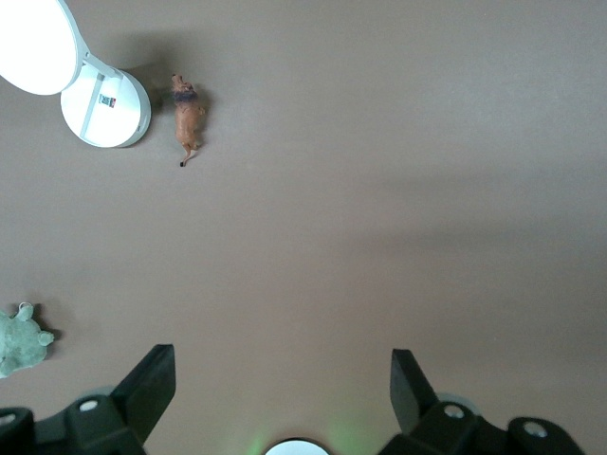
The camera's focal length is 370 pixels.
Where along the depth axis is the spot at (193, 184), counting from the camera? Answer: Roughly 58.9cm.
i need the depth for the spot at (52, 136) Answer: Roughly 57.3cm.
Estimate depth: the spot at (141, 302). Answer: Roughly 63.6cm.
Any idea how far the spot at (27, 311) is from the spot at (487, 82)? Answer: Roughly 83.4cm.
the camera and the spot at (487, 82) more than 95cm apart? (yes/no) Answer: No.
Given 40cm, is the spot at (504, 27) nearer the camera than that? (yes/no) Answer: No.
